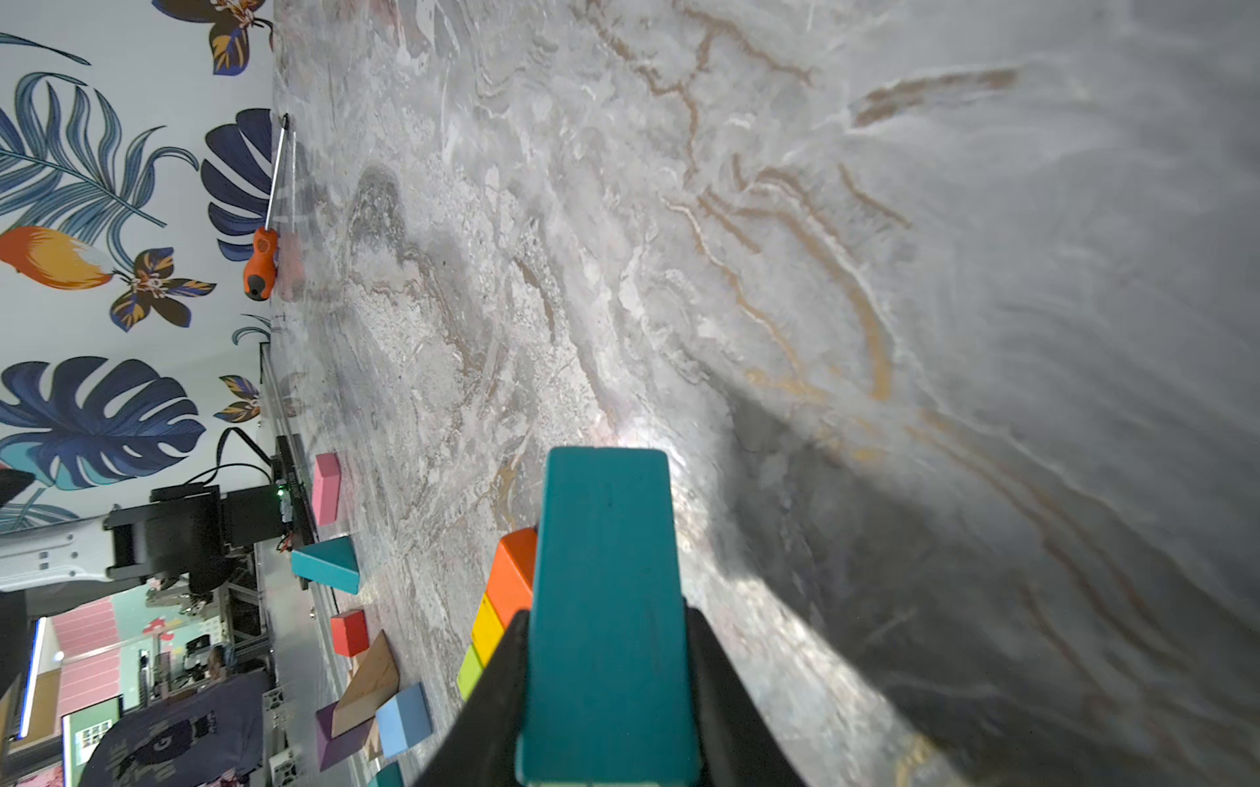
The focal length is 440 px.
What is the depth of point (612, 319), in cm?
13.2
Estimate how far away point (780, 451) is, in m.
0.098
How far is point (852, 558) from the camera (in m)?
0.089
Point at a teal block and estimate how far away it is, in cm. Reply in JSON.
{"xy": [610, 725], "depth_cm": 6.7}
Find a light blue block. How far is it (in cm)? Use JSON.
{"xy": [404, 725], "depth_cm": 26.1}
